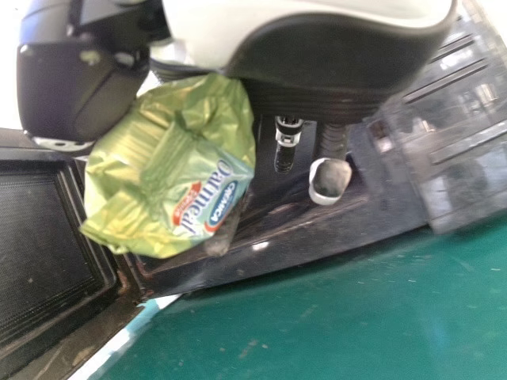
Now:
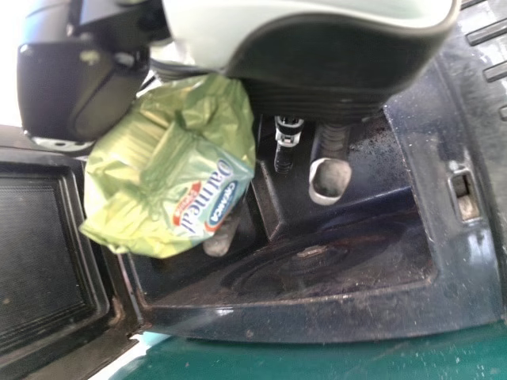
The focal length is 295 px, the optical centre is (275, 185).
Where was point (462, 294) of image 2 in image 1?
[392, 206]
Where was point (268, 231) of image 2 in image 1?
hidden
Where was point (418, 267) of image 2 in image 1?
[360, 195]
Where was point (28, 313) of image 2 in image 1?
[50, 290]
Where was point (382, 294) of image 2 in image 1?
[334, 216]
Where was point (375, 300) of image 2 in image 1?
[330, 221]
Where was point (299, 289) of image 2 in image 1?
[274, 228]
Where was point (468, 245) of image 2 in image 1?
[389, 169]
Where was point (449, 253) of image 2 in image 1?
[377, 177]
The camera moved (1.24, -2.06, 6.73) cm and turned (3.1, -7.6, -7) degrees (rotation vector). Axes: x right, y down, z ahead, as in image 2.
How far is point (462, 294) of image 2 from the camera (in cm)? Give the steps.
Same point in image 1: (392, 206)
Lens distortion: too large to triangulate
Depth ≈ 14.2 cm
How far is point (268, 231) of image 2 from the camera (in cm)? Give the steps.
Same point in image 1: hidden, so can't triangulate
Depth ≈ 56.4 cm
